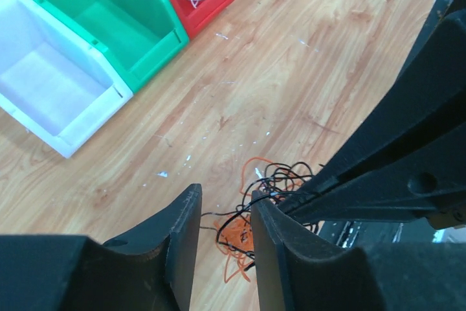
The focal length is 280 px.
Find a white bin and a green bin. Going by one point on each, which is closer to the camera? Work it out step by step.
White bin: at (47, 77), depth ≈ 39.8 cm
Green bin: at (133, 28), depth ≈ 44.3 cm
Depths: 39.8 < 44.3
Answer: white bin
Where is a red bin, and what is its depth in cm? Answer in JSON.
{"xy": [196, 17], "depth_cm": 41.8}
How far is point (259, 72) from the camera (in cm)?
45.7
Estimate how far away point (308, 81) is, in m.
0.466
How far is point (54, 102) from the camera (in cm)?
38.8
